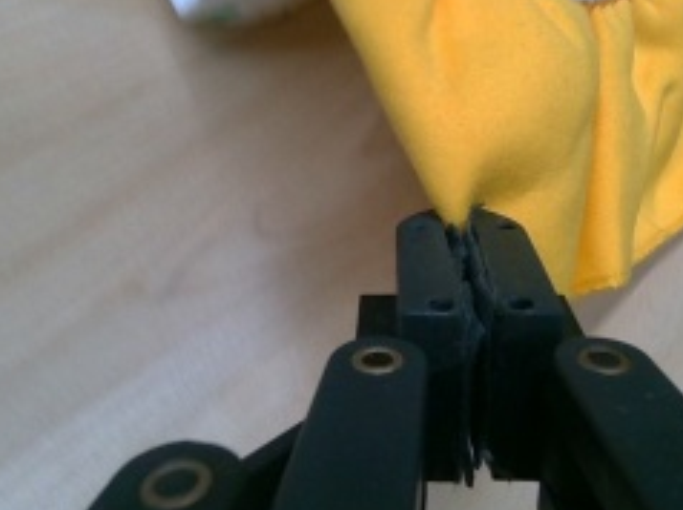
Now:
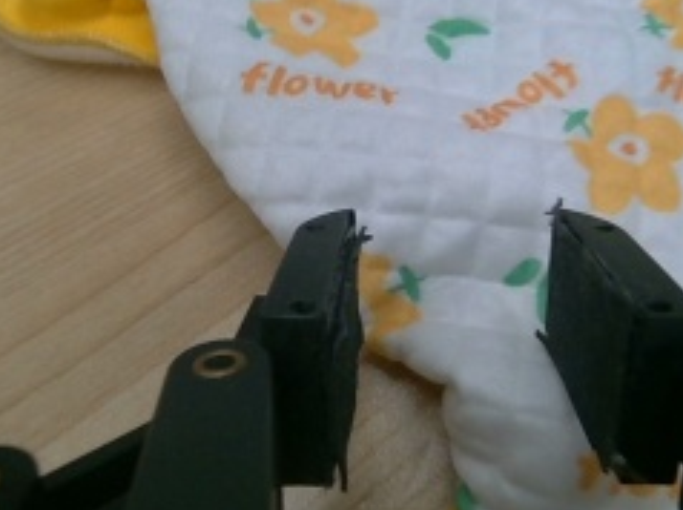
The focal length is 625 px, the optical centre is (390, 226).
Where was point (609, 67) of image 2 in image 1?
out of view
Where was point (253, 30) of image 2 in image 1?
out of view
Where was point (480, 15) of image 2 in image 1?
out of view
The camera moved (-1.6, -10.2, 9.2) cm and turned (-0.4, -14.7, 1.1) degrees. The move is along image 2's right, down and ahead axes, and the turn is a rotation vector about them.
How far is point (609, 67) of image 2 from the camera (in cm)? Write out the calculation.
In image 1: out of view, so can't triangulate
Estimated depth ≈ 14.1 cm
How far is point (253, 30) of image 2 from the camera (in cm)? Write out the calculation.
In image 1: out of view, so can't triangulate
Estimated depth ≈ 13.8 cm
